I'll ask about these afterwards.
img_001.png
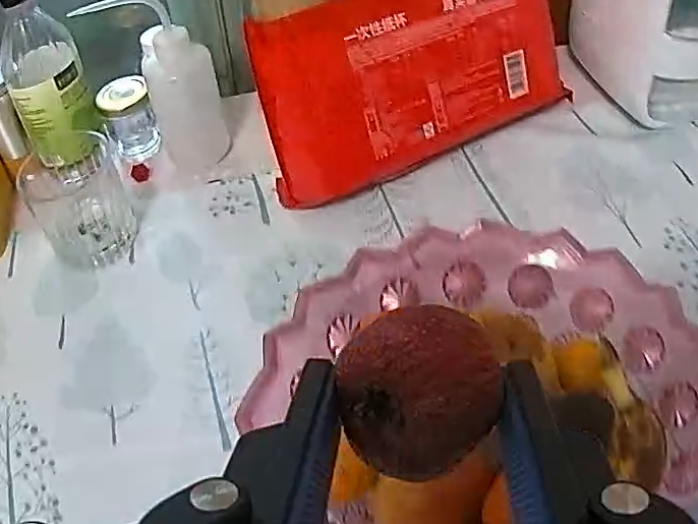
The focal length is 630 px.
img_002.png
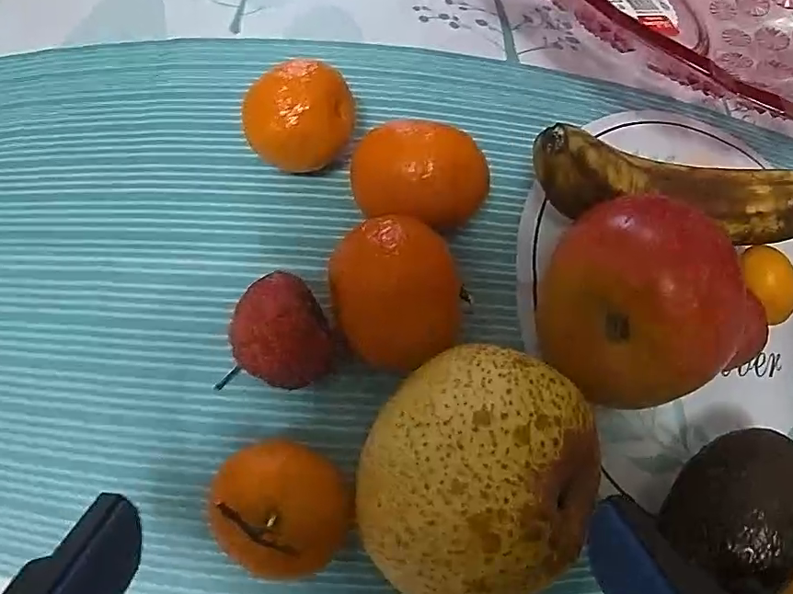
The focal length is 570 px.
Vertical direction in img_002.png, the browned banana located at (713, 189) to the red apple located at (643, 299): down.
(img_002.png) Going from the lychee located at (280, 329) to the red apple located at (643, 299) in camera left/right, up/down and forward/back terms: 0.10 m right, 0.01 m up and 0.02 m back.
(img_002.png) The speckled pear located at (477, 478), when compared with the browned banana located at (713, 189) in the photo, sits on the left.
